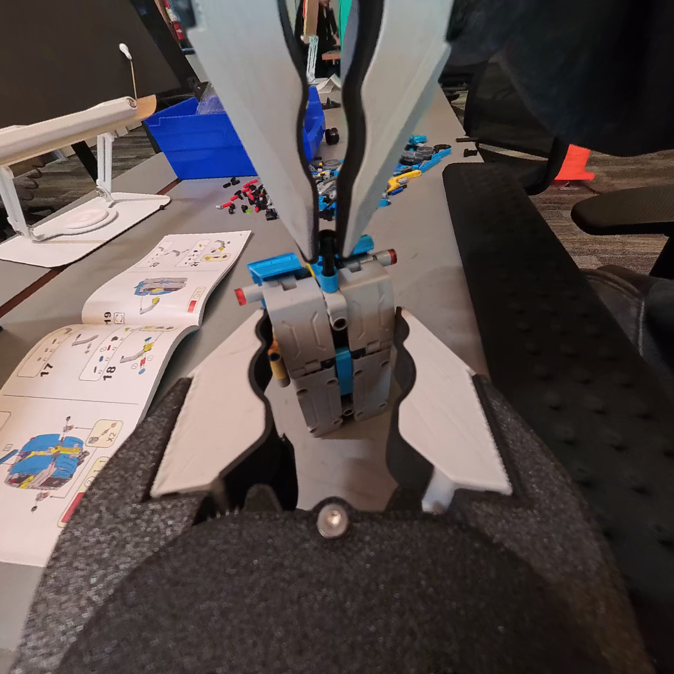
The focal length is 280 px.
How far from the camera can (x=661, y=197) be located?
36.3 centimetres

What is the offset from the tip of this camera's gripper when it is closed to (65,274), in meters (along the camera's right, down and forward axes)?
(-0.348, -0.065, 0.209)

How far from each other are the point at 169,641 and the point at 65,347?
298mm

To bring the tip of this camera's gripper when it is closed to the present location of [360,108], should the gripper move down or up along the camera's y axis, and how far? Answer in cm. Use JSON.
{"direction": "up", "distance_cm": 4.8}

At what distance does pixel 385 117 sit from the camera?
0.08m

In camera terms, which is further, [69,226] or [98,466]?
[69,226]

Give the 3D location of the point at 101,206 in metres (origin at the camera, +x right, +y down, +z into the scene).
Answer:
(-0.410, -0.227, 0.492)

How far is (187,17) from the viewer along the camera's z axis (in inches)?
2.42

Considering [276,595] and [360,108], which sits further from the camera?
[360,108]

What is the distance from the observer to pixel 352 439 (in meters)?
0.19

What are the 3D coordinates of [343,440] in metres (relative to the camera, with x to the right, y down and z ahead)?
(0.005, 0.070, 0.191)

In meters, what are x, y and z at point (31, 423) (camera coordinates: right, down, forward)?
(-0.227, 0.064, 0.210)

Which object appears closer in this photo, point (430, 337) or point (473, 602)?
point (473, 602)

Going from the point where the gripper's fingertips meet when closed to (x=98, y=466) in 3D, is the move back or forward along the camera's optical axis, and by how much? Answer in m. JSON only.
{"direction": "forward", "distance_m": 0.036}

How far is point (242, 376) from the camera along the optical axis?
9.0 cm

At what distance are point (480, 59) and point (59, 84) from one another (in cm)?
46.5

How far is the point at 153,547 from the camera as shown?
51mm

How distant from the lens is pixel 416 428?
74mm

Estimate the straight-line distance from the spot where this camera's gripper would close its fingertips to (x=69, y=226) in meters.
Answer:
0.53

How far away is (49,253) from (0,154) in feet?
0.48

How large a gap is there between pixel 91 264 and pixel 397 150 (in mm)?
451

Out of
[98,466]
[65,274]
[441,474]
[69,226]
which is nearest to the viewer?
[441,474]

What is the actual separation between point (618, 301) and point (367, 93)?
34.9cm

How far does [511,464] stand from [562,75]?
1.004 ft

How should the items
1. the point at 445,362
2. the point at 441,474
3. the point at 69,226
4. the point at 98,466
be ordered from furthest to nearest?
the point at 69,226, the point at 98,466, the point at 445,362, the point at 441,474

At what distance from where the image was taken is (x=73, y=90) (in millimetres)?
348

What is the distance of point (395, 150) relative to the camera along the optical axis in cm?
8.6
